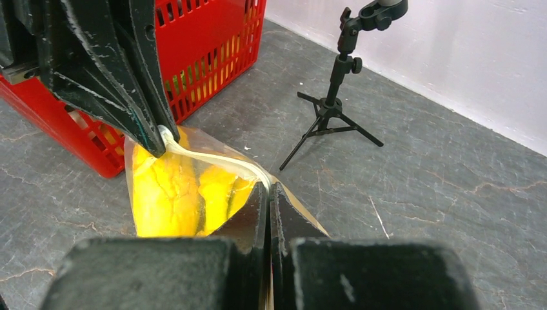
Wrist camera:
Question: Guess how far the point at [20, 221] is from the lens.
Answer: approximately 0.372 m

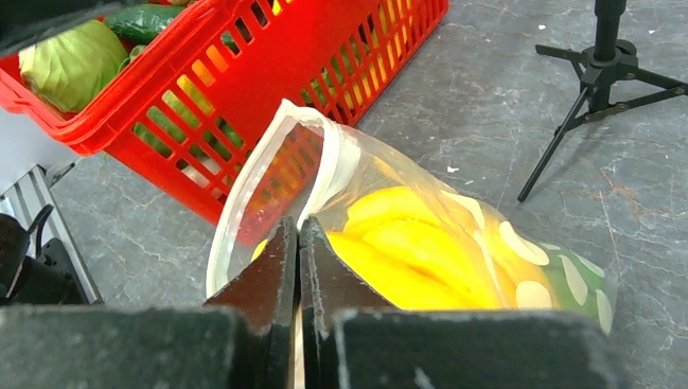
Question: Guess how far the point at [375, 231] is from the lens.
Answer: approximately 0.240 m

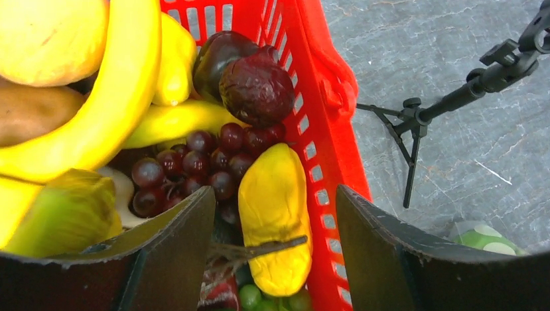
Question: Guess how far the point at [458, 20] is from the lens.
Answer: approximately 0.480 m

